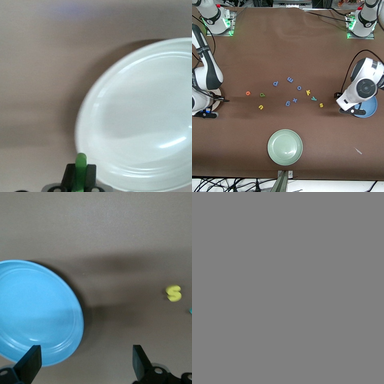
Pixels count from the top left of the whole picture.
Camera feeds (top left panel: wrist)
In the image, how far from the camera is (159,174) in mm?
264

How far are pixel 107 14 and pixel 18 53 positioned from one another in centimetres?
8.8

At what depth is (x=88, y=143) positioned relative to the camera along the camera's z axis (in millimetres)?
218

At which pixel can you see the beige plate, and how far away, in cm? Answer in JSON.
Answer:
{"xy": [171, 114], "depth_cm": 23.0}

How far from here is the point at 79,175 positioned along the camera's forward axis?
0.480 ft

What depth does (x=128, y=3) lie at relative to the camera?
178 mm

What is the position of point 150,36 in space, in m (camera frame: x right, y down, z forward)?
(0.052, -0.056, 0.192)

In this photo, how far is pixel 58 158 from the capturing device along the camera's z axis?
0.806 ft

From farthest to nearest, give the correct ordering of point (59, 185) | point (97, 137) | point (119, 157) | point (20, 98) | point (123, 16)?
point (119, 157)
point (97, 137)
point (20, 98)
point (123, 16)
point (59, 185)

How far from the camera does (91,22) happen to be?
18.1cm

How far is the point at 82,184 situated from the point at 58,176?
126 mm

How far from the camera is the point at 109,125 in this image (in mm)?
225

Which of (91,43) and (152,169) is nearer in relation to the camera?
(91,43)

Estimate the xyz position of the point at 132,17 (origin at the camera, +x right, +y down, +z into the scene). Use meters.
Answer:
(0.033, -0.071, 0.183)

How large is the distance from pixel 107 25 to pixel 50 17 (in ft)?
0.17

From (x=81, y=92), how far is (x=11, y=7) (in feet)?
0.32

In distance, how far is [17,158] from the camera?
0.24 metres

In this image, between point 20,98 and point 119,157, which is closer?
point 20,98
